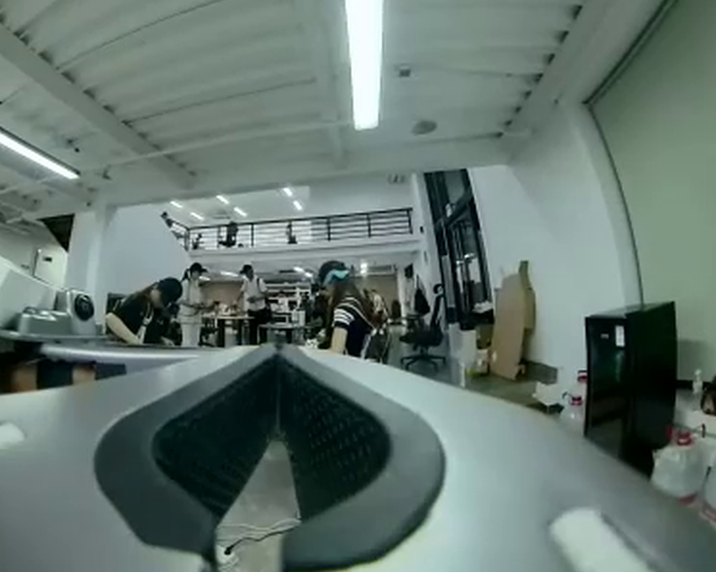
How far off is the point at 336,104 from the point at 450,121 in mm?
1302

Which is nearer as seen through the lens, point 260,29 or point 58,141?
point 260,29

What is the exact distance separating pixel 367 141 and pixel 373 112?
110.0cm

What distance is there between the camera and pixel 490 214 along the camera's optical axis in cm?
407.3

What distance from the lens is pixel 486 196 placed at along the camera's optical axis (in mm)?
4092

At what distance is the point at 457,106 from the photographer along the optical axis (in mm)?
2434

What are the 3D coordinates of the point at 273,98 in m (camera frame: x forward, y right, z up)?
(1.981, -0.649, 1.526)

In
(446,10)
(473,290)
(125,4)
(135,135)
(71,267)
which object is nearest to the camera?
(125,4)

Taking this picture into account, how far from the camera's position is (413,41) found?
5.158 ft

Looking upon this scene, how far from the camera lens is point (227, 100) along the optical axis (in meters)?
1.889

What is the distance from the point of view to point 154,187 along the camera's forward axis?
3024 mm

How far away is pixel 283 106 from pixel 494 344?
3.775m

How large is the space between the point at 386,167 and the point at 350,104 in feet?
3.565

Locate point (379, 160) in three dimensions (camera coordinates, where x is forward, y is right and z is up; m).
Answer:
(3.149, 0.284, 1.409)

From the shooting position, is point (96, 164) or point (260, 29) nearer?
point (260, 29)

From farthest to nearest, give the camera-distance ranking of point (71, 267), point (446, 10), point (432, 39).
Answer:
point (71, 267) > point (432, 39) > point (446, 10)

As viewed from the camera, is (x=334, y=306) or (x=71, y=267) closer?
(x=334, y=306)

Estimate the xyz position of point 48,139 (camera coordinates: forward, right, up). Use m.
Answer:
(1.664, -3.164, 1.344)

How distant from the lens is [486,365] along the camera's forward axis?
3.867m

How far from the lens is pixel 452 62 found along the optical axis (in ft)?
6.000

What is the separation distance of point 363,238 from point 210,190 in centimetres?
325.8

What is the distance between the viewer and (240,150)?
271.2cm

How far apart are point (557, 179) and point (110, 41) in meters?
3.833
